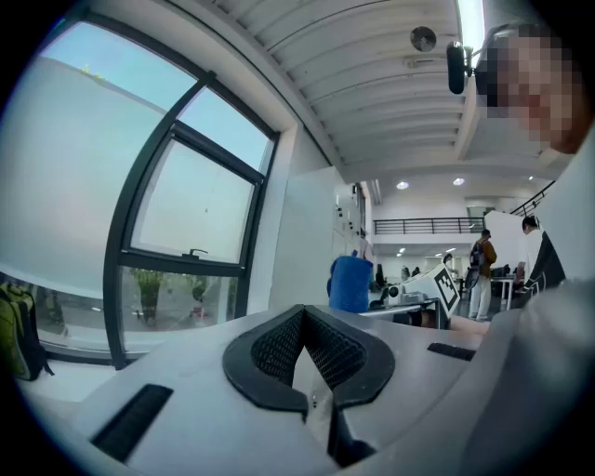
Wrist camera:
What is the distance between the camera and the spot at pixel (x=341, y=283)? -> The spot at pixel (x=341, y=283) has a depth from the camera of 144 mm.
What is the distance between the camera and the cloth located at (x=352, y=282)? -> The cloth located at (x=352, y=282) has a depth from the camera of 142 mm.
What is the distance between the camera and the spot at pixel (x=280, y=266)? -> The spot at pixel (x=280, y=266) has a depth from the camera of 1012 mm.
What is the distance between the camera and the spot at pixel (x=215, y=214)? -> The spot at pixel (x=215, y=214) has a depth from the camera of 982 mm.
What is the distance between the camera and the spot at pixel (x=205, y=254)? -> The spot at pixel (x=205, y=254) has a depth from the camera of 920 mm.
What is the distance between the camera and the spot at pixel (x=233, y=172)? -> The spot at pixel (x=233, y=172) has a depth from the camera of 1078 mm.
